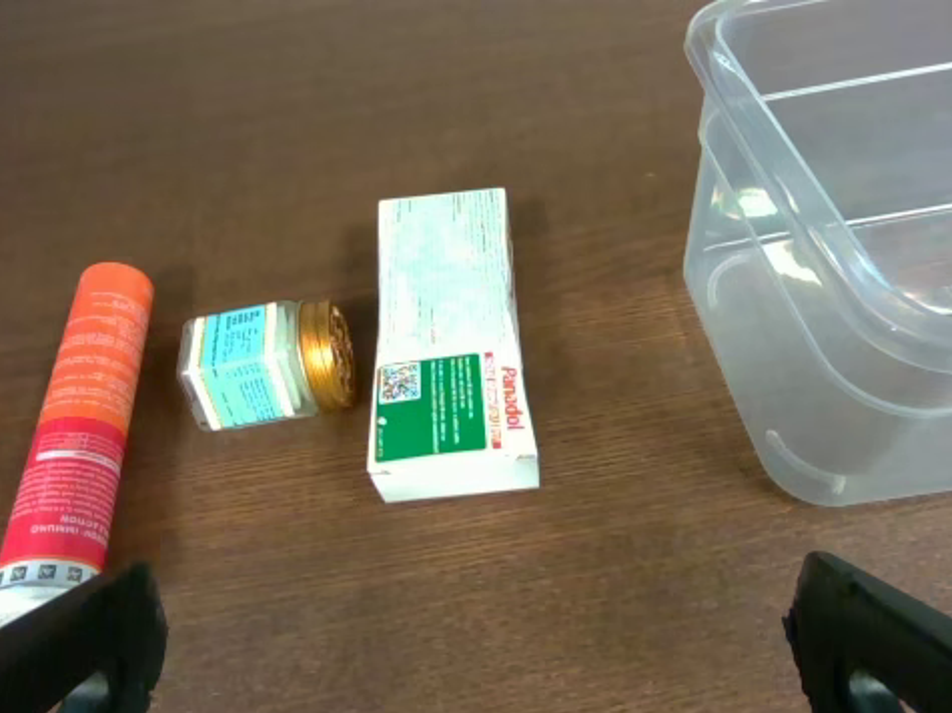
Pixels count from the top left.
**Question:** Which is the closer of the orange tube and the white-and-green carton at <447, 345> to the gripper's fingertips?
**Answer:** the white-and-green carton

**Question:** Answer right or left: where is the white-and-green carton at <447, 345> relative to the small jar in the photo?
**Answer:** right

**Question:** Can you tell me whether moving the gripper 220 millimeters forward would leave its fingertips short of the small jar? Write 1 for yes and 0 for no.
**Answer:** 0

